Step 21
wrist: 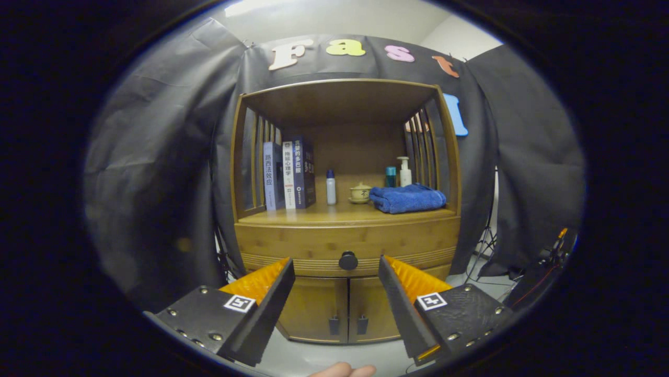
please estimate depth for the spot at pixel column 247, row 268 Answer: Around 35.0 cm.
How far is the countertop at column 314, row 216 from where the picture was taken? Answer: Around 41.1 cm.
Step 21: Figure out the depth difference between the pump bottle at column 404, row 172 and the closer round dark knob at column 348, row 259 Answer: Around 28.9 cm.
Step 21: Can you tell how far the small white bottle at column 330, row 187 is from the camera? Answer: Around 60.4 cm.
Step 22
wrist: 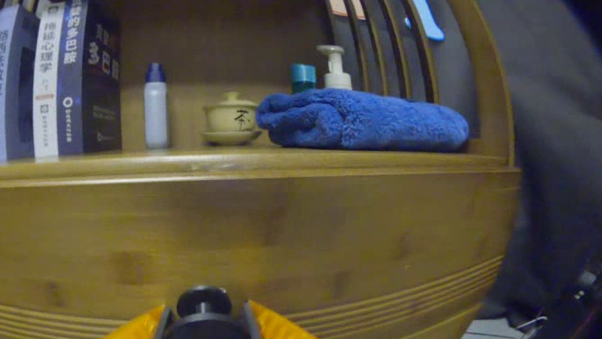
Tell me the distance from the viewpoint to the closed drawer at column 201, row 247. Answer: Around 12.5 cm.
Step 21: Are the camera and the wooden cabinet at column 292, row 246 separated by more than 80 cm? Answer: No.
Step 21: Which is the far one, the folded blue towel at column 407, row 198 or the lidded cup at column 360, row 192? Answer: The lidded cup.
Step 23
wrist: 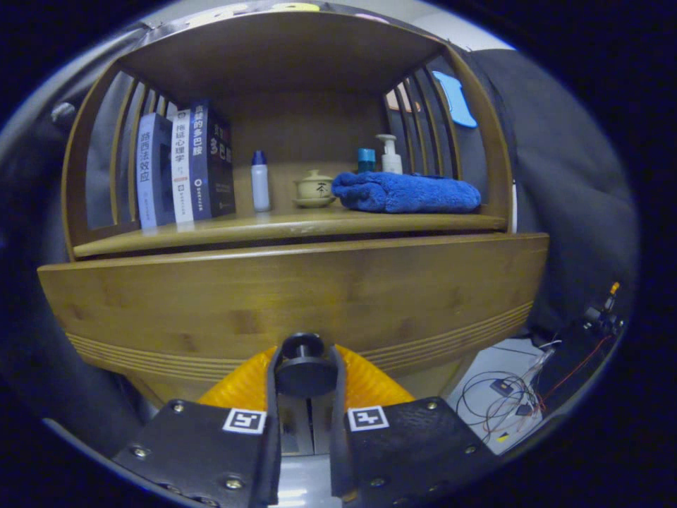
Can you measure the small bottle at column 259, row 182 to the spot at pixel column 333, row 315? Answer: Around 34.5 cm.
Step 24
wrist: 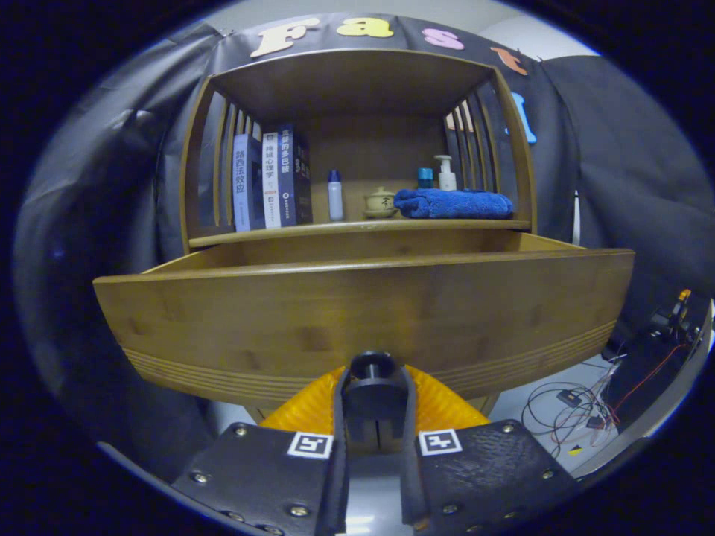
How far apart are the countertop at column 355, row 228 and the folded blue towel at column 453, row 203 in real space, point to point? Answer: Around 15.9 cm.
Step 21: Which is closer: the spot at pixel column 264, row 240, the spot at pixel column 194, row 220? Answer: The spot at pixel column 264, row 240.
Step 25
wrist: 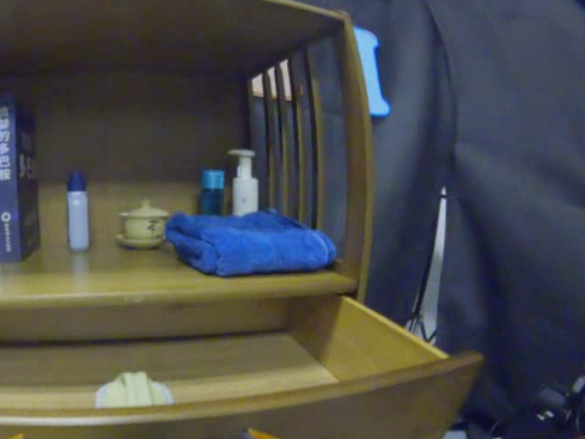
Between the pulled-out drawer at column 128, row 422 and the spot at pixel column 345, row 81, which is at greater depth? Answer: The spot at pixel column 345, row 81.
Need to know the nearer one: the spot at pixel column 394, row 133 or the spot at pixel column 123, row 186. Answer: The spot at pixel column 123, row 186.
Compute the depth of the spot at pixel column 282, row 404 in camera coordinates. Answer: Around 18.4 cm.
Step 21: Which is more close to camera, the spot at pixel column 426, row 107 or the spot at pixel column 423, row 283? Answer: The spot at pixel column 423, row 283.
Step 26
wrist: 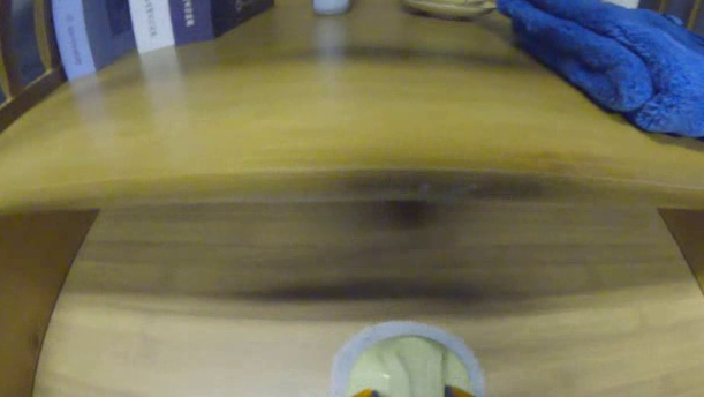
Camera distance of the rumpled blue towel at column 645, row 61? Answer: Around 12.0 cm.
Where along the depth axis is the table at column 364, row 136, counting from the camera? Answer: Around 12.4 cm.
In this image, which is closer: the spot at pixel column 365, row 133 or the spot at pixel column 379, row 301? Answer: The spot at pixel column 365, row 133.
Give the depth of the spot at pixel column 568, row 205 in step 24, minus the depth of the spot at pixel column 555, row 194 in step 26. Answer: 58.9 cm.
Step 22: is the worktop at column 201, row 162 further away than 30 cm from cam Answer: No.
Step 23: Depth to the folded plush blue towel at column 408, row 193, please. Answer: Around 24.1 cm.
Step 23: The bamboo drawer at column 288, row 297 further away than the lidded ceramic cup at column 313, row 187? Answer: No.
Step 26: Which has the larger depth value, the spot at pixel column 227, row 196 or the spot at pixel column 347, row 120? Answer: The spot at pixel column 347, row 120.
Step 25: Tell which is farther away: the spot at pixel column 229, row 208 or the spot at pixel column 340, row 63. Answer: The spot at pixel column 229, row 208.
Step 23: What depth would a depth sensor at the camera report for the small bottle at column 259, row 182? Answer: Around 39.7 cm.
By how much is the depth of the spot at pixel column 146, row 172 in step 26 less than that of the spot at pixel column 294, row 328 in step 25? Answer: 41.7 cm.
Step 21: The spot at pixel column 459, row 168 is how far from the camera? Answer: Around 32.5 cm.
